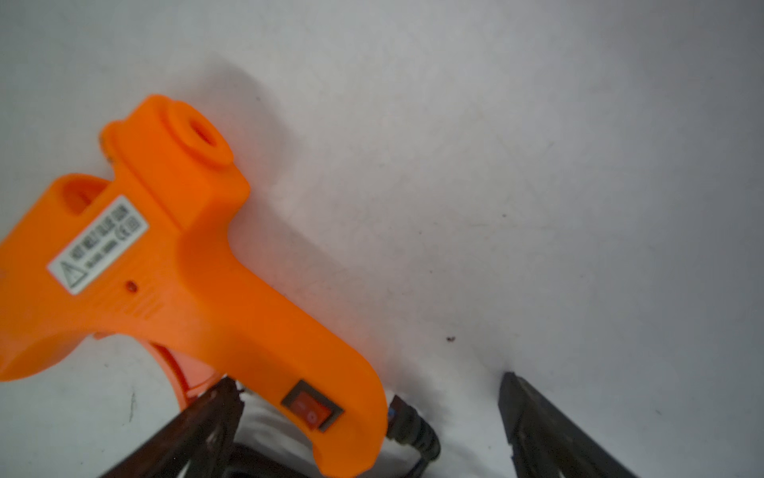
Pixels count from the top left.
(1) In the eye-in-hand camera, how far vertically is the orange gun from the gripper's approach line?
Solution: 5.5cm up
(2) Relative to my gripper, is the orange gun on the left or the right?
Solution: left
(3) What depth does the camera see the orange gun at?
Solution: 6.4cm
